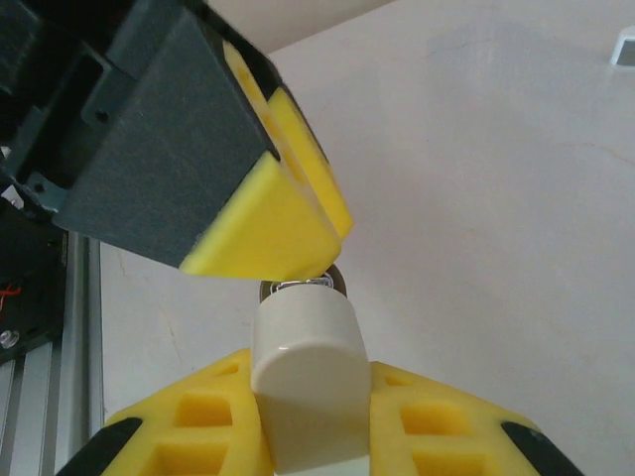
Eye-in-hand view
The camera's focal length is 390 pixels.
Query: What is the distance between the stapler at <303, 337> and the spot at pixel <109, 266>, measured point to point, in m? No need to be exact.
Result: Around 0.33 metres, point to point.
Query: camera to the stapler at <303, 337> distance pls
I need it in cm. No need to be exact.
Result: Estimated at 7 centimetres.
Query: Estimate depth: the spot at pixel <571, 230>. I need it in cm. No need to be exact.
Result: Looks like 26 centimetres.
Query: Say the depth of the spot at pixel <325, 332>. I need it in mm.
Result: Around 66 millimetres.
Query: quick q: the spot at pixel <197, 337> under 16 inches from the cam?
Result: Yes
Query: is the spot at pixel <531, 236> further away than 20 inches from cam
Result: No
